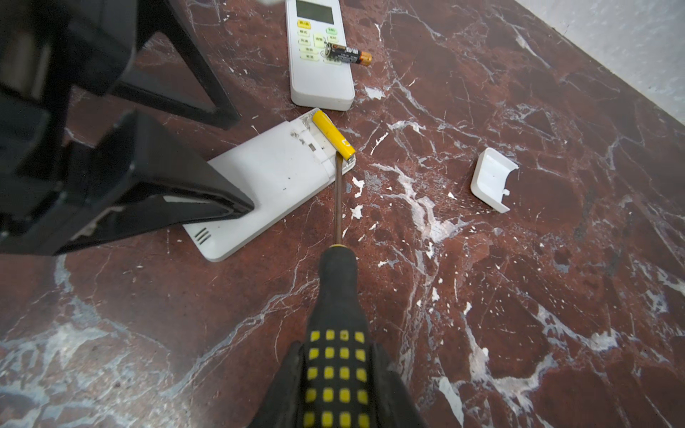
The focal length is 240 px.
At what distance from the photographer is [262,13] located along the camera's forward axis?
0.239 metres

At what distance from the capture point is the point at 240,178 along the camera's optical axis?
156mm

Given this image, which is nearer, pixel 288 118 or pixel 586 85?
pixel 288 118

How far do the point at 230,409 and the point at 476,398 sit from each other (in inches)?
6.17

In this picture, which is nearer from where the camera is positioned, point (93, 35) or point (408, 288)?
point (93, 35)

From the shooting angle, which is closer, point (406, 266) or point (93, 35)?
point (93, 35)

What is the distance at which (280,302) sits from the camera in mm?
153

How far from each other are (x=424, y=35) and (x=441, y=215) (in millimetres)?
229

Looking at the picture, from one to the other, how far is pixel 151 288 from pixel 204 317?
3.4 centimetres

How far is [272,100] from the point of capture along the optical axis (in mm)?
206

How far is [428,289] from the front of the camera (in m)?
0.182

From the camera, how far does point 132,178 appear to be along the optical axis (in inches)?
2.60

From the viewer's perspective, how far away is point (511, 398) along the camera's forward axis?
0.554 feet

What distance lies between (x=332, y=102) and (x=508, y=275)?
204 mm

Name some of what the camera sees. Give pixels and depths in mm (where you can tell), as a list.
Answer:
- screwdriver (339, 282)
- white cover (493, 179): 232 mm

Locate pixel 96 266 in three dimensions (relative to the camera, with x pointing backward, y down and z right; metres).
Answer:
(-0.135, 0.026, -0.133)

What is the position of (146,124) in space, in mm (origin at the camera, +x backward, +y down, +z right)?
(-72, -26, -56)

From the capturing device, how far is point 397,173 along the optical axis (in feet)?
0.697
